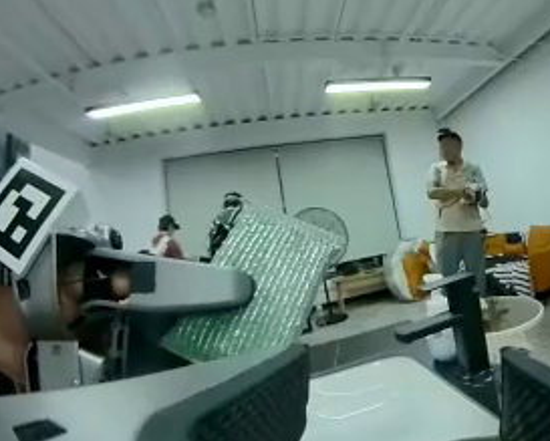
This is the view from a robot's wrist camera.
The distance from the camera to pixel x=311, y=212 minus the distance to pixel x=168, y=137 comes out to -0.91 m.
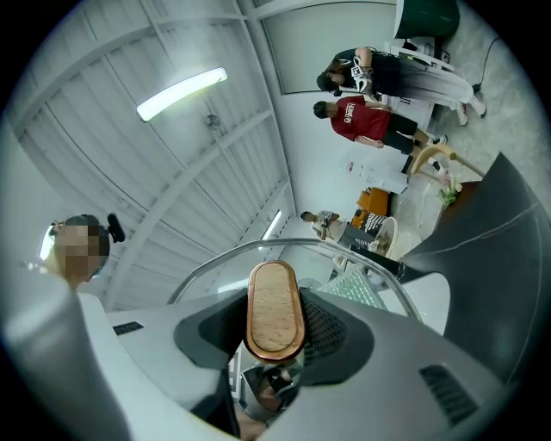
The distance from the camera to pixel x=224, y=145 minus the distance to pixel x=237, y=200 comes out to -0.87 m.
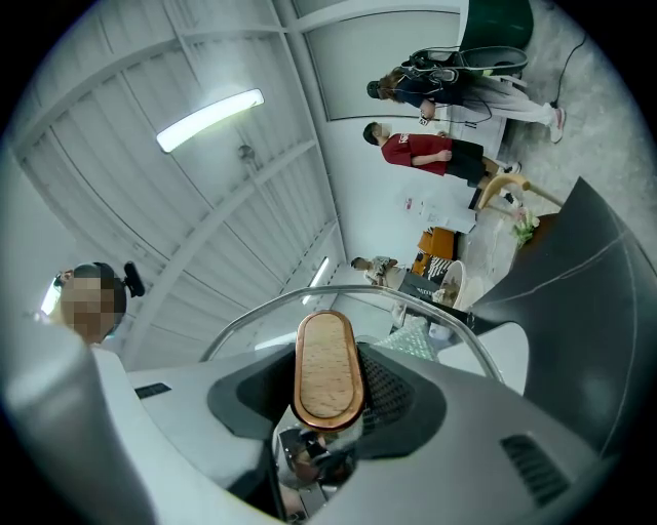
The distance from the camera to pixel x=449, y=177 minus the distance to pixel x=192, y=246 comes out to 0.55 m.
